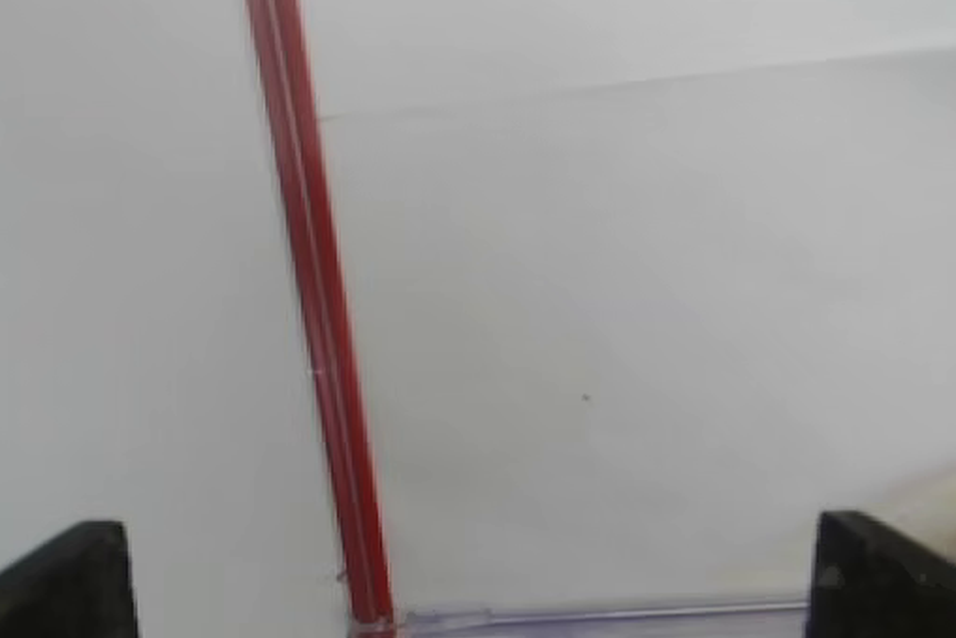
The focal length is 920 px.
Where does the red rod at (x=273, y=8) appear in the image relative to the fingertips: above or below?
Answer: above
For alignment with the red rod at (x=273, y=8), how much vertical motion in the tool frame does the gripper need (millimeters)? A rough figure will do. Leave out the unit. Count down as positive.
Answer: -69
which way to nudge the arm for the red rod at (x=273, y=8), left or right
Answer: left
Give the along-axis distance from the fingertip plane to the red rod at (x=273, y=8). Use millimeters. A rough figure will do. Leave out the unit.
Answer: 104
